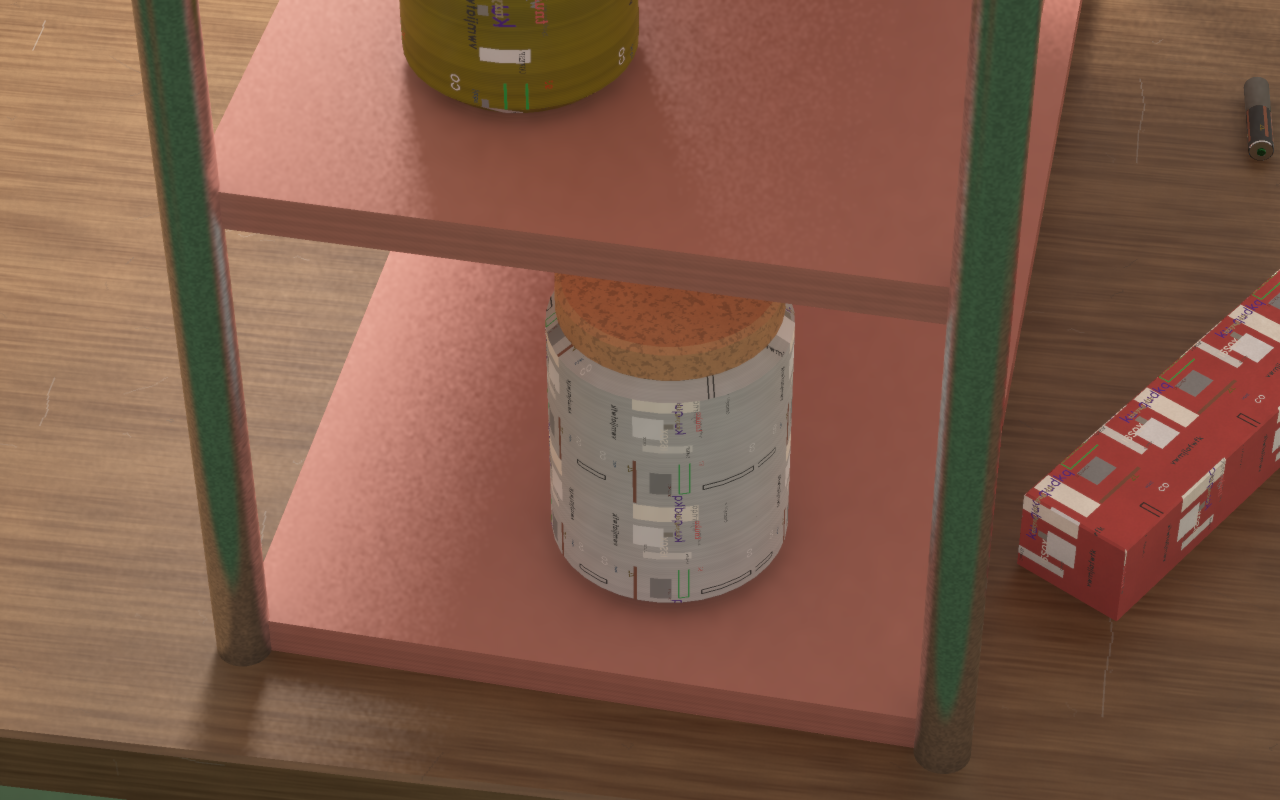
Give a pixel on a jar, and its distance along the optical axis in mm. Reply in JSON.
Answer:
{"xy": [667, 435], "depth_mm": 1104}

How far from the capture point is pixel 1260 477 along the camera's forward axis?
1.225 meters

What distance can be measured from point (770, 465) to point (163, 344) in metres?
0.279

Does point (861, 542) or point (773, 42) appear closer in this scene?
point (773, 42)

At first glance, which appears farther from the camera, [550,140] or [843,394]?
[843,394]

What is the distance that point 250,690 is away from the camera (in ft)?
3.796

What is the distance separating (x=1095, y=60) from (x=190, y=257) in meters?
0.519

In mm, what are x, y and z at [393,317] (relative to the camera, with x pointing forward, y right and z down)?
(1278, -95, -32)

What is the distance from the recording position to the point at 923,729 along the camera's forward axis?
111.8cm

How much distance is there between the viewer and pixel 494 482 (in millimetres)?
1211

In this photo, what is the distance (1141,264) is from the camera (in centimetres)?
132.3

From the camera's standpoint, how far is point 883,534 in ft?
3.907

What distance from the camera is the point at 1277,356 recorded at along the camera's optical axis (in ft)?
4.028

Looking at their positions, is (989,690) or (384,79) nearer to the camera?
(384,79)

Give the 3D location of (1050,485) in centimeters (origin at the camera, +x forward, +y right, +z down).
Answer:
(117.8, 14.5, 3.0)

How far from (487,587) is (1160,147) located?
379 millimetres

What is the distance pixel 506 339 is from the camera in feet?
4.163

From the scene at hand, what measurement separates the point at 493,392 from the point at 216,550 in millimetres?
158
